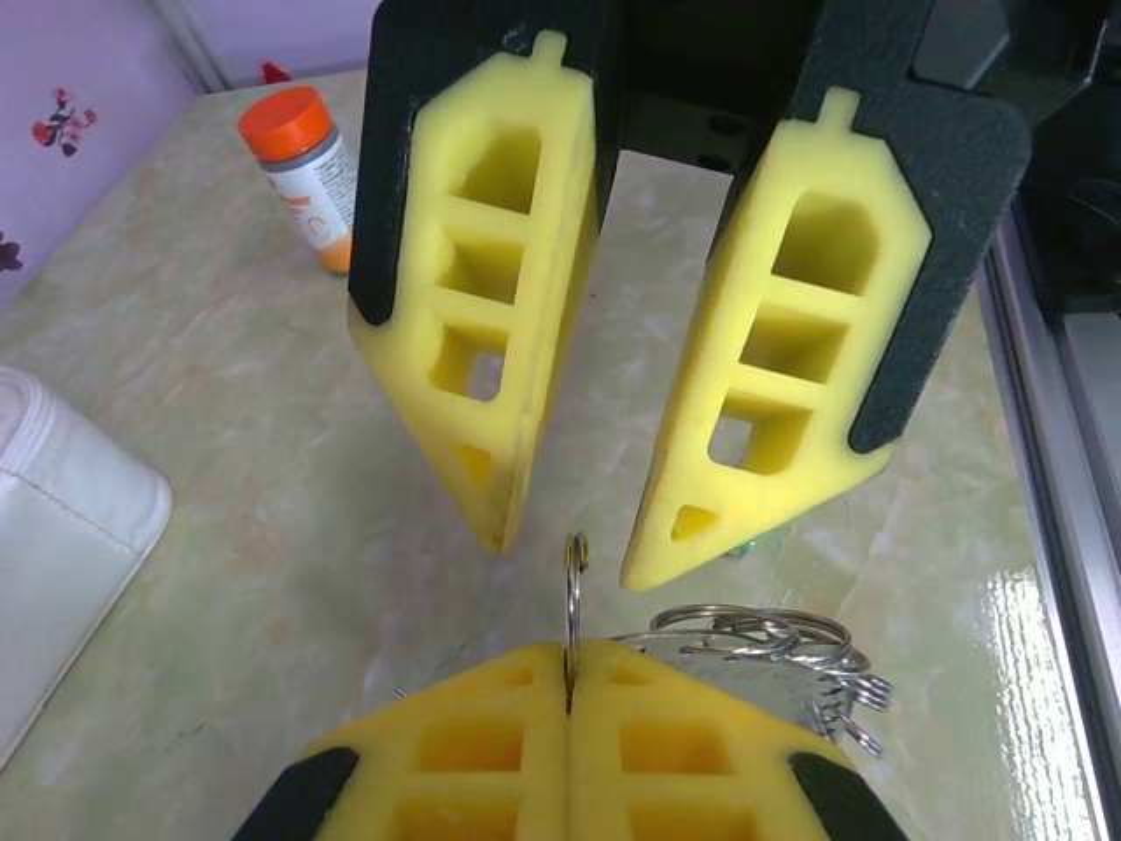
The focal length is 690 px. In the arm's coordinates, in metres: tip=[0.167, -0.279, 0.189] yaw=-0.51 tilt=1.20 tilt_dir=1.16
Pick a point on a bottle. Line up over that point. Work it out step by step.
Bottle: pixel (289, 130)
Going straight down, the gripper lands at: (700, 830)
Offset right in the image ≈ -0.185 m
Offset up in the image ≈ 0.335 m
Image right, in the arm's axes = (cos(yaw), sin(yaw)) = (cos(-0.51), sin(-0.51)) = (0.873, -0.488)
Image up, in the arm's axes = (-sin(yaw), cos(yaw)) = (0.488, 0.873)
Move = offset right × image right + offset up × image up = -0.185 × (0.873, -0.488) + 0.335 × (0.488, 0.873) = (0.002, 0.383) m
Goal = tip + move = (0.167, -0.279) + (0.002, 0.383) = (0.169, 0.104) m
Distance to move = √(0.002² + 0.383²) = 0.383 m
Lined up already (within 0.02 m)? 0.383 ≥ 0.02, so no
